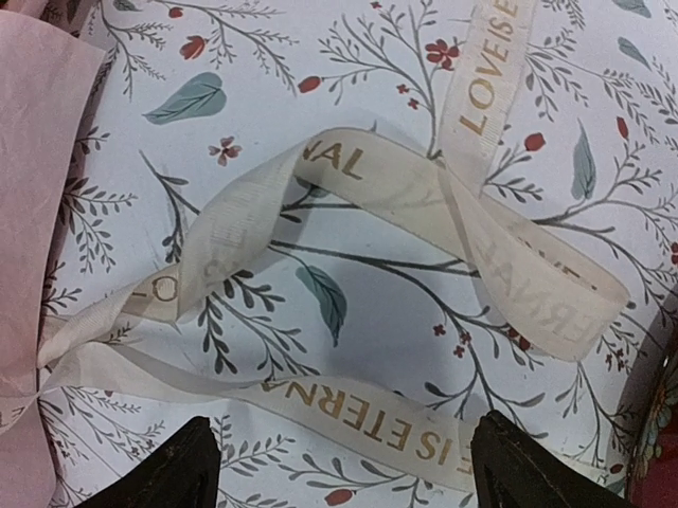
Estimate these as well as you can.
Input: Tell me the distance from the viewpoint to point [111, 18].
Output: 0.121 m.
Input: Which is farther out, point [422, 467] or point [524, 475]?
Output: Point [422, 467].
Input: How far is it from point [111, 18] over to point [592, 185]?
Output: 0.222 m.
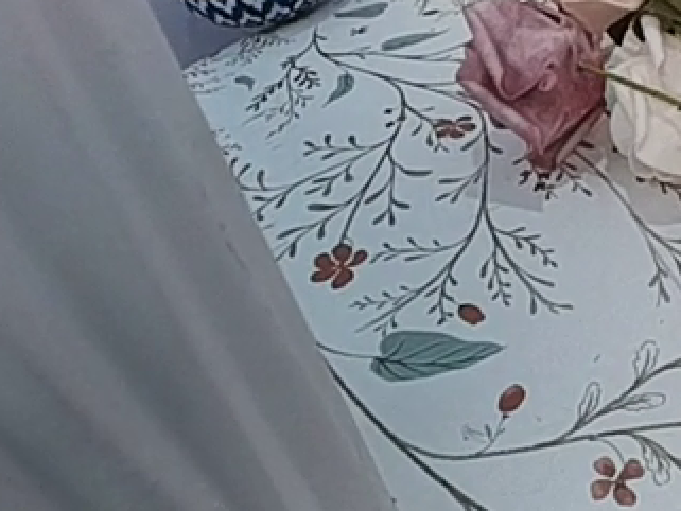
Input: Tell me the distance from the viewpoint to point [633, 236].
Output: 0.188 m.
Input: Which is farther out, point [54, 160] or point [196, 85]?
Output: Point [196, 85].
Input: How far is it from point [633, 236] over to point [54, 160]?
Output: 0.167 m.
